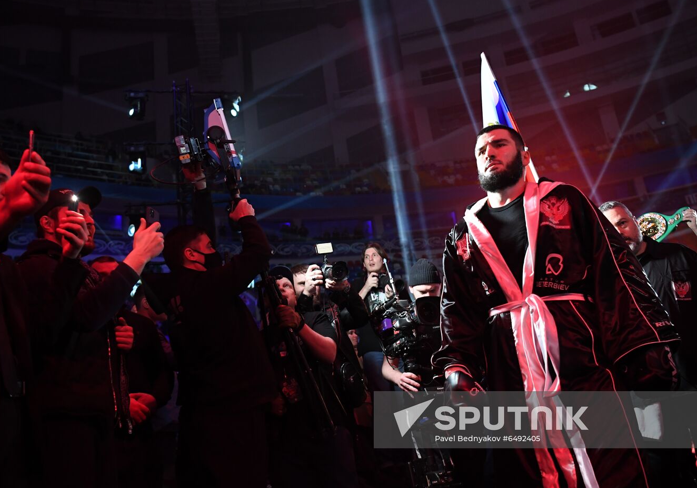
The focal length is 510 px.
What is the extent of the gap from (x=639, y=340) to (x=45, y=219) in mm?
2395

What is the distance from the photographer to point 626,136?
20550 mm

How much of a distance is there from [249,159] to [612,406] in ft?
71.7

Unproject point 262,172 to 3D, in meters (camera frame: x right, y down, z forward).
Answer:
(-3.58, -2.98, 21.13)

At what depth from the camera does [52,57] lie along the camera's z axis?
66.1 ft

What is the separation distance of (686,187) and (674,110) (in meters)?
4.42

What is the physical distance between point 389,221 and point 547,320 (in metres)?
21.1

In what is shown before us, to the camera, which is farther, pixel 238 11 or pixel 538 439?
pixel 238 11

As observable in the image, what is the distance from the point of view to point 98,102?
20.6m

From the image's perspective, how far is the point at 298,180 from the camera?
21420 mm

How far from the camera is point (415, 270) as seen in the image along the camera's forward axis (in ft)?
12.8

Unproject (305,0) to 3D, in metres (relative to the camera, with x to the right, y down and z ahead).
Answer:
(-1.96, -11.10, 23.01)

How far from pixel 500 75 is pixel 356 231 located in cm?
978

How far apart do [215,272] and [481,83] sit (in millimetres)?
1799

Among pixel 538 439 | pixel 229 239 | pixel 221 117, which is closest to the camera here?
pixel 538 439

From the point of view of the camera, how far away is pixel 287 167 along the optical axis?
867 inches

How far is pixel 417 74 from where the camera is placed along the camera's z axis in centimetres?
2392

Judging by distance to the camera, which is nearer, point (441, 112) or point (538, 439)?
point (538, 439)

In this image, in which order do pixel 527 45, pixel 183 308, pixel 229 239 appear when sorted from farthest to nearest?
pixel 527 45, pixel 229 239, pixel 183 308

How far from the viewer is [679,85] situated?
21060mm

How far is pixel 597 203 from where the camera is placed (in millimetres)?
20373

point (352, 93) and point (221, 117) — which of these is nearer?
point (221, 117)

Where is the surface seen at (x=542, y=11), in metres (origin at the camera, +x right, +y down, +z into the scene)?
(8.69, -10.42, 22.61)
